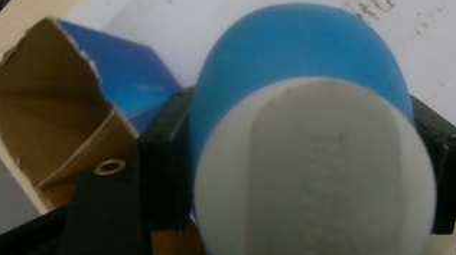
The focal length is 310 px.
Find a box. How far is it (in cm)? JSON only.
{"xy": [77, 88], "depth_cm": 36.3}
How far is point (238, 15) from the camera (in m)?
0.382
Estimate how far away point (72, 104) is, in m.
0.354
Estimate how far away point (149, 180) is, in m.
0.075
